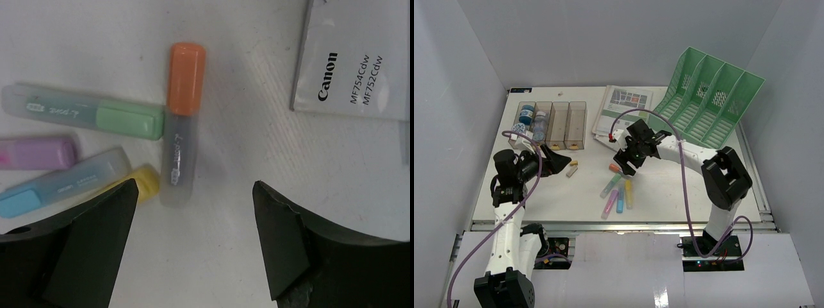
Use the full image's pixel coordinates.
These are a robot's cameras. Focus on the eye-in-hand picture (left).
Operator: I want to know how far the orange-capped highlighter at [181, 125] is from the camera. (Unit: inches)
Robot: 7 in
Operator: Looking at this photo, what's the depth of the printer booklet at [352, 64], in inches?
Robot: 6 in
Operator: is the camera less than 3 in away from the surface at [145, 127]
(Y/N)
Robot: N
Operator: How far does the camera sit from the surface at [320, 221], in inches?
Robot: 3 in
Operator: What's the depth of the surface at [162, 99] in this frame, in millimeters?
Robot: 181 mm
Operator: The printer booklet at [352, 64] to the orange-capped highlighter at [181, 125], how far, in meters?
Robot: 0.12 m
